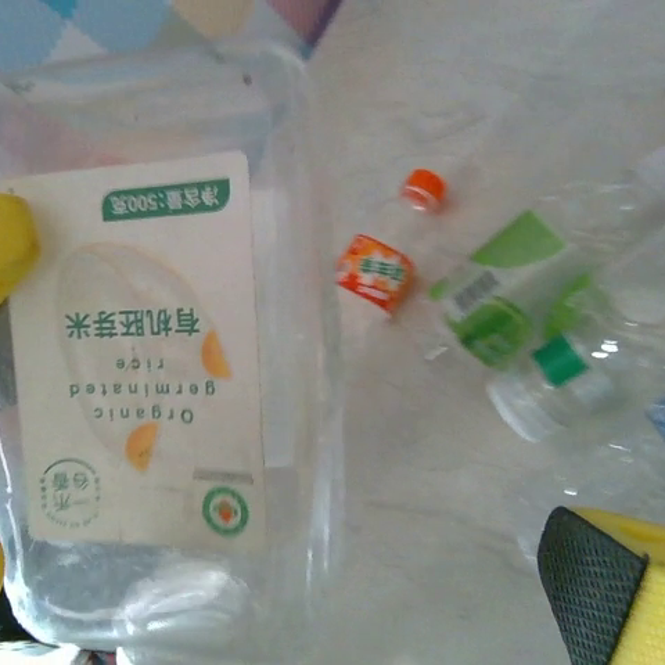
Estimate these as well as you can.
forward gripper travel left to the small orange-capped bottle at [380, 265] - 29.8 centimetres
L/R of the small orange-capped bottle at [380, 265] w.r.t. gripper - right
